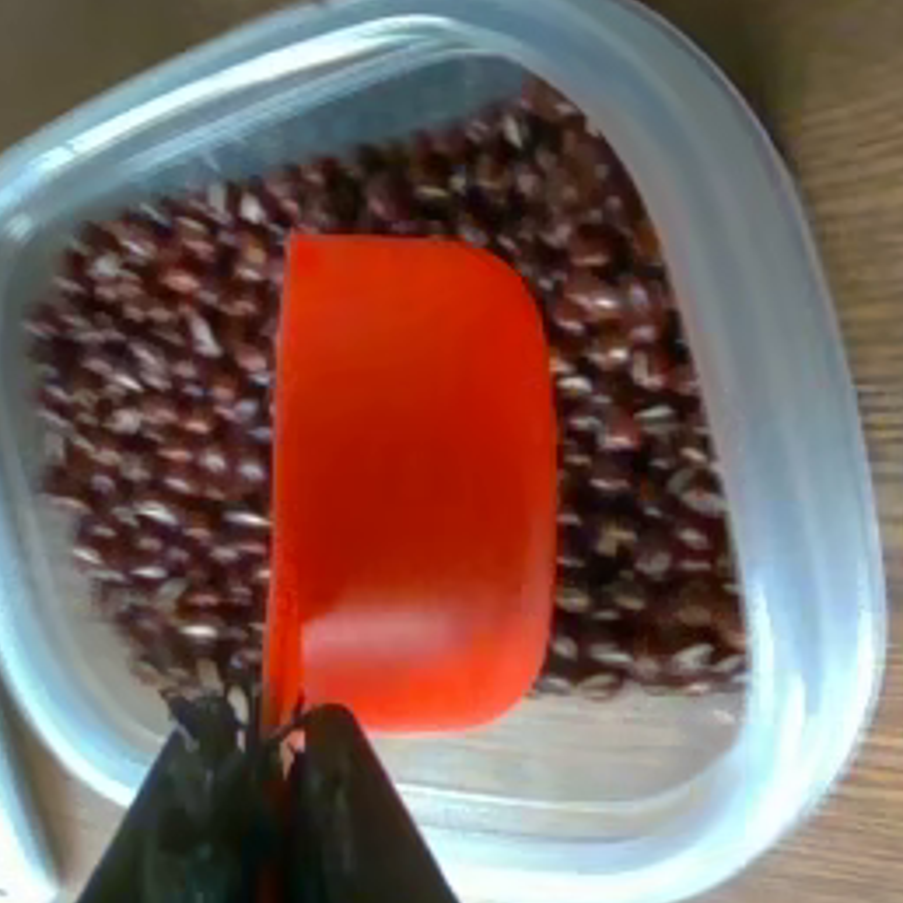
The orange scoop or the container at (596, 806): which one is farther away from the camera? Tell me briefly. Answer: The container is the farther one.
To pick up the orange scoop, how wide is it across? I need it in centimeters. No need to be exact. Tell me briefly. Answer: It measures about 3 cm.
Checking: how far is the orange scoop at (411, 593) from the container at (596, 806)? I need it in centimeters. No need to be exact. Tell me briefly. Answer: They're about 6 cm apart.
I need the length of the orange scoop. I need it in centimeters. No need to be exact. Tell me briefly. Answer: Around 5 cm, longest side.
